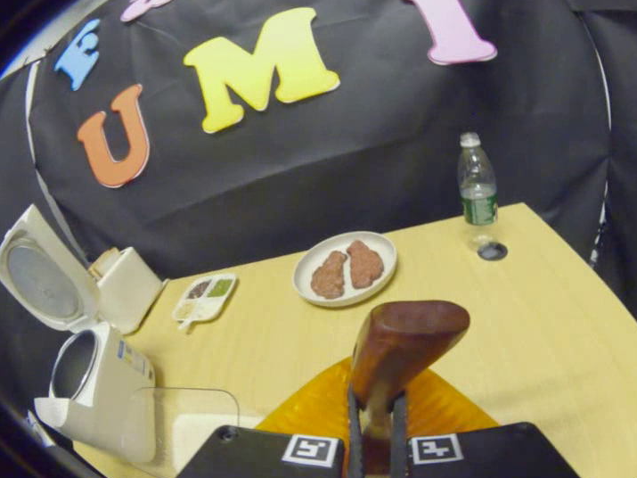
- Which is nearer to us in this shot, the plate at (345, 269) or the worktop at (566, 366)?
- Closer: the worktop
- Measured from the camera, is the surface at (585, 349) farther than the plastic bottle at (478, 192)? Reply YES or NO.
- NO
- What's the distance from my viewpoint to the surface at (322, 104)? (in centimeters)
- That's 60.9 cm.
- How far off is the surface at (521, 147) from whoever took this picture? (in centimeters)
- Maybe 55.8 cm.
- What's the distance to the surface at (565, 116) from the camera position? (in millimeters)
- Its depth is about 473 mm.
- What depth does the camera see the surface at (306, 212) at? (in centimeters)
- It's about 73.0 cm away.
